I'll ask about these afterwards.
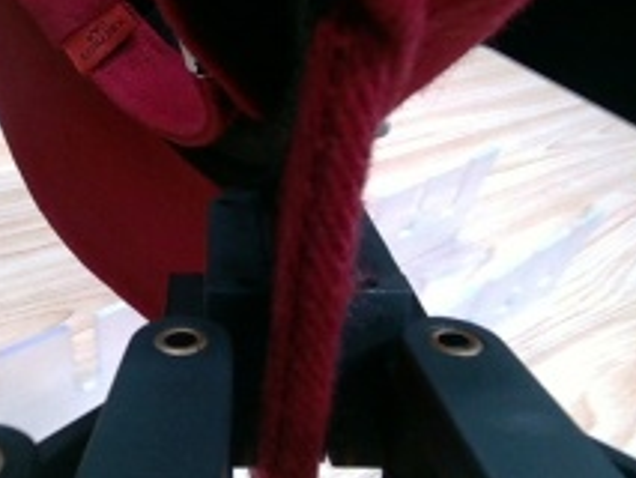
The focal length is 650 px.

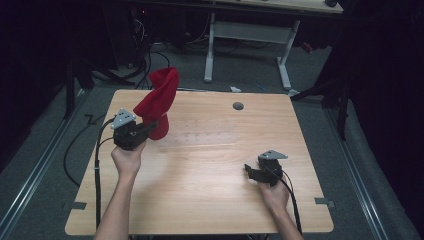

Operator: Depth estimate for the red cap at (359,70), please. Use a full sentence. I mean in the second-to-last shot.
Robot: The red cap at (359,70) lies at roughly 0.06 metres from the camera.
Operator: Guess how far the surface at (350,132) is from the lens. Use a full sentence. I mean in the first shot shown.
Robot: The surface at (350,132) lies at roughly 0.07 metres from the camera.
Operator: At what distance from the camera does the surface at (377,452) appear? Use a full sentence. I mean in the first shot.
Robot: The distance between the lens and the surface at (377,452) is 0.09 metres.
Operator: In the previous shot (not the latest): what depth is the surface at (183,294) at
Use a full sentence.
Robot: The distance from the camera to the surface at (183,294) is 0.09 metres.
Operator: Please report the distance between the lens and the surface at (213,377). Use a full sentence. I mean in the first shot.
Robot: Relative to the camera, the surface at (213,377) sits at a depth of 0.07 metres.
